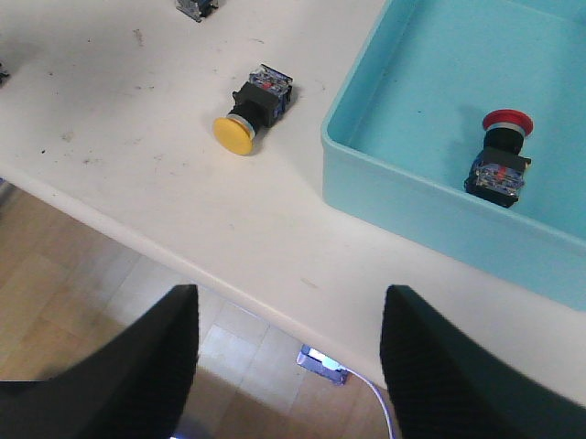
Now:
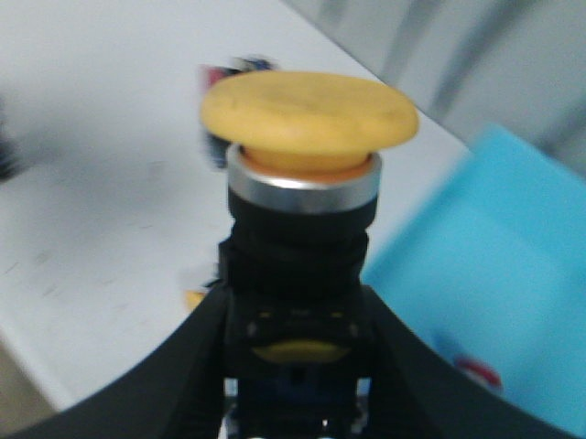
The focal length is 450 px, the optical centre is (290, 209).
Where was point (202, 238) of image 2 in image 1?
[209, 81]
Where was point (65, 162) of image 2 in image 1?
[50, 52]
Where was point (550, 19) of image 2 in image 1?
out of view
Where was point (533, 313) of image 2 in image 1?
[545, 54]
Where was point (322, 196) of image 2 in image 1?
moved
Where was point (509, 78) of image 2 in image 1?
out of view
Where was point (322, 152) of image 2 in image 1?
out of view
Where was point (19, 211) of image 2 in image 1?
[28, 107]
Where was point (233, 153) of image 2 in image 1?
moved
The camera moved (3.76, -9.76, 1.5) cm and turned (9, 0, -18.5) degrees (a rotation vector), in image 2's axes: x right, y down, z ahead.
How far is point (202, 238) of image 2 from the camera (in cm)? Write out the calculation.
In image 1: (209, 81)
Lens distortion: small
With the camera's turn undone = (209, 81) rotated by (-9, 0, 18.5) degrees = (244, 135)
Shift in y = 135 − 238 = -103 px
Pixels from centre = 135 − 209 = -74 px
Depth = (focal length × move down − pixels from centre × move ahead) ÷ shift = (450 × (-9.76) − (-74) × 1.5) ÷ (-103) = (-4392 − (-111)) ÷ (-103) = -4281 ÷ (-103) = 41.6 cm
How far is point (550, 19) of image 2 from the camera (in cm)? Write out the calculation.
In image 1: out of view, so can't triangulate
Depth ≈ 38.3 cm
